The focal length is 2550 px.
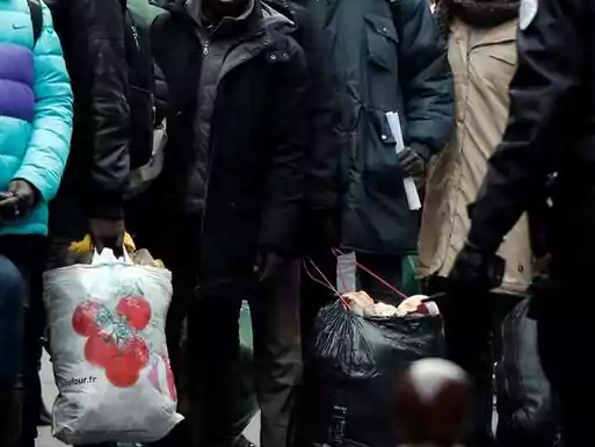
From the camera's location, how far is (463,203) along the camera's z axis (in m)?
9.26

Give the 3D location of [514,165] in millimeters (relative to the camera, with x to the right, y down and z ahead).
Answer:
(504, -135, 5945)

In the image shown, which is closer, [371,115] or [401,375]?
[401,375]

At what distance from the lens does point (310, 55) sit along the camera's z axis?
8828 millimetres

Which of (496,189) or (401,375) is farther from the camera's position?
(496,189)

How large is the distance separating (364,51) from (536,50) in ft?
10.1

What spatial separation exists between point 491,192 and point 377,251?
10.5ft

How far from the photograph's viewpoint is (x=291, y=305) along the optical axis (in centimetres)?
892

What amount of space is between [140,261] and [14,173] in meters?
0.67

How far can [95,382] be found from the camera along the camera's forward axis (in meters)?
7.92

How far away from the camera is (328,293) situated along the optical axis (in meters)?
9.17

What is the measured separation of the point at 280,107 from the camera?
8.65m

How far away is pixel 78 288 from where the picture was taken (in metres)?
8.01

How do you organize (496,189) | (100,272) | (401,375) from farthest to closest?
(100,272) > (496,189) > (401,375)

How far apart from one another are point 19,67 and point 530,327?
2.26 m

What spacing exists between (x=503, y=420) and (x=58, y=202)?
1849 millimetres

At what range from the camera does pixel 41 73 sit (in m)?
7.87

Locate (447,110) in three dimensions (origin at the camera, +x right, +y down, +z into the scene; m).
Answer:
(0.54, -0.40, 9.14)

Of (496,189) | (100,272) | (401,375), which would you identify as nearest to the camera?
(401,375)

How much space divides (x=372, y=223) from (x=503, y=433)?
88cm

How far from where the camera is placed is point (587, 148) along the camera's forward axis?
238 inches

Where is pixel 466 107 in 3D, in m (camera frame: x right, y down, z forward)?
(0.61, -0.42, 9.19)

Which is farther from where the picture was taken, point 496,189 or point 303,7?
point 303,7
